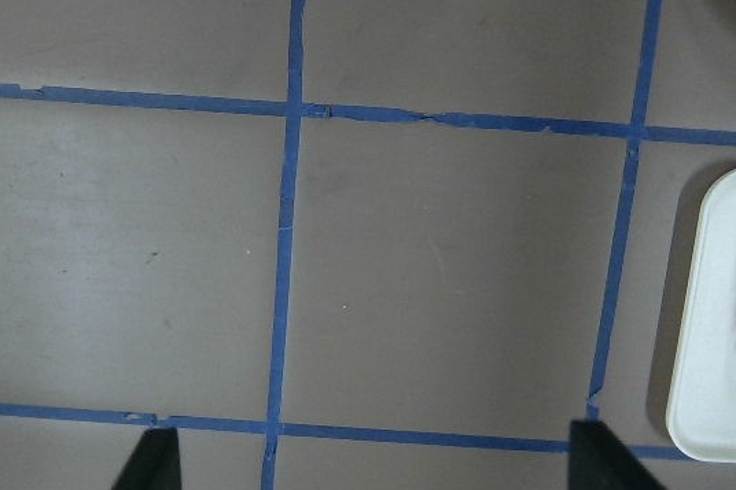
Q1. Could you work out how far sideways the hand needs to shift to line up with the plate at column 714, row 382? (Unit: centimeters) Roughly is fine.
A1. 28 right

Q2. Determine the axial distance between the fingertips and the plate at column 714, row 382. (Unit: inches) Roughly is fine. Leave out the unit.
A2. 12

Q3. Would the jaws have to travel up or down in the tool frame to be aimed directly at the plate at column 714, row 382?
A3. down

